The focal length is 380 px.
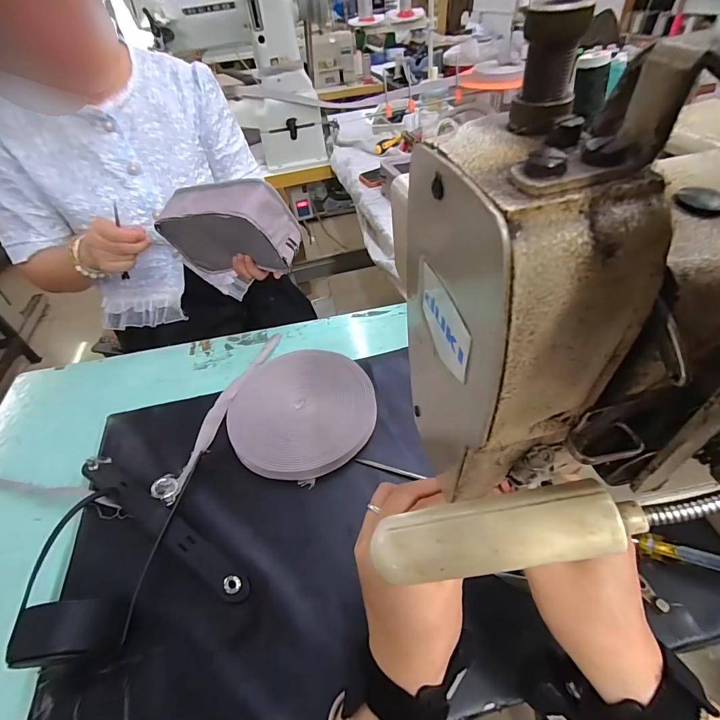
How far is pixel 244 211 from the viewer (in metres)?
0.512

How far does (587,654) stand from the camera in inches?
7.87

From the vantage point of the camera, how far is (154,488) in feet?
1.427

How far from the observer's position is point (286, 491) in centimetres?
43.7

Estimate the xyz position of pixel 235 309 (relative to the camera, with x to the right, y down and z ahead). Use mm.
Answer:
(-258, -105, 787)

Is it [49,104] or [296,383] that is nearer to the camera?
[296,383]

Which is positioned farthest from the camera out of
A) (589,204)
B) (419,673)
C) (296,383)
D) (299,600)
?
(296,383)

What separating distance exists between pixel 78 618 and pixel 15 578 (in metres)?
0.156

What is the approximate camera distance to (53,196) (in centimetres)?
60.6

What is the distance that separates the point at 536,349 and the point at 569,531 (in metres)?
0.062

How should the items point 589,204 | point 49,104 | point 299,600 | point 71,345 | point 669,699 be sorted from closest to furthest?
point 589,204, point 669,699, point 299,600, point 49,104, point 71,345

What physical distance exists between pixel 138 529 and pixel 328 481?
0.710 feet

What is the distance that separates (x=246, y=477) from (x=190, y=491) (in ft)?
0.206

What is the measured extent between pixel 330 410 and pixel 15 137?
2.054 feet

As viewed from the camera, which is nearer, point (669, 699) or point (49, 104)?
point (669, 699)

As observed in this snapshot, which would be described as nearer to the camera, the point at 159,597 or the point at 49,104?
the point at 159,597

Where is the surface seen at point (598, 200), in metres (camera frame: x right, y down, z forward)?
(0.054, -0.036, 0.086)

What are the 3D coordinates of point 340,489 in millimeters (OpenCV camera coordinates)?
(-22, 147, 431)

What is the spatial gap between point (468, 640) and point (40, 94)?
864 mm

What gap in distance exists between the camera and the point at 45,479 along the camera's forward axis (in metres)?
0.475

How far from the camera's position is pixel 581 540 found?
4.61 inches

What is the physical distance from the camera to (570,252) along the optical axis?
0.282 ft

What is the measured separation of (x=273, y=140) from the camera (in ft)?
3.610
